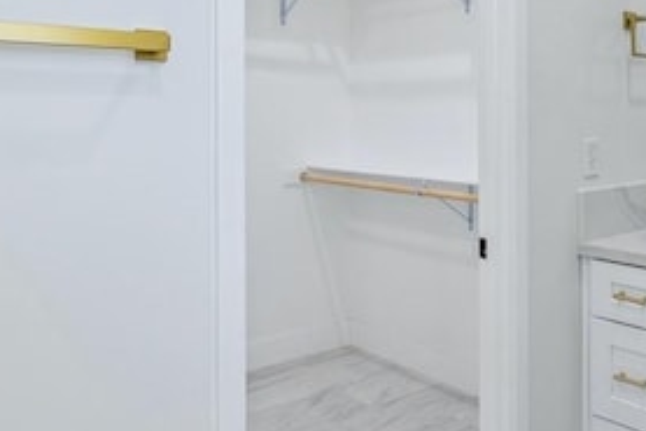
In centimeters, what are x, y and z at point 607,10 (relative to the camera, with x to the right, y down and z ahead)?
(86, -61, 199)

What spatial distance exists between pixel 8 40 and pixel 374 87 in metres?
2.52

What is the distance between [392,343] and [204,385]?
2245 mm

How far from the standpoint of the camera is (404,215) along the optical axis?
3.39m

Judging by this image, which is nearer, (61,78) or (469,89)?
(61,78)

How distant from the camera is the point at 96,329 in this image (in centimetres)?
130

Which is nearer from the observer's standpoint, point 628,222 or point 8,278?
point 8,278

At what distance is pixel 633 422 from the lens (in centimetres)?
192

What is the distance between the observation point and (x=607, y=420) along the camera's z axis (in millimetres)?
1990

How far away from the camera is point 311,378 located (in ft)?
11.4

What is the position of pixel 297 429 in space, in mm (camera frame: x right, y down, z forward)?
(-73, 815, 2981)

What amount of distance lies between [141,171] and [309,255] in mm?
2420

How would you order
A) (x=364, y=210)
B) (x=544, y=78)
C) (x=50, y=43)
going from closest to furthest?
(x=50, y=43) → (x=544, y=78) → (x=364, y=210)

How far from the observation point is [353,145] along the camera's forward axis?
144 inches

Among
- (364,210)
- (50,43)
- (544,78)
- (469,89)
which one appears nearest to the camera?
(50,43)

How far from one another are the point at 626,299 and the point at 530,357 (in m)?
0.30

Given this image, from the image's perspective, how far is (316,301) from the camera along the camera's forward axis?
147 inches

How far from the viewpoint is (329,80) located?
11.8 feet

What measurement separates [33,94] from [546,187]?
50.5 inches

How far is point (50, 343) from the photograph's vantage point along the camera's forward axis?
127 centimetres

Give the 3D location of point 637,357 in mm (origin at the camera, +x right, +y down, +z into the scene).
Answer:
(852, 383, 1883)

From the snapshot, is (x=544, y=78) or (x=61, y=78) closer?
(x=61, y=78)

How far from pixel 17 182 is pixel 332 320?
2711mm
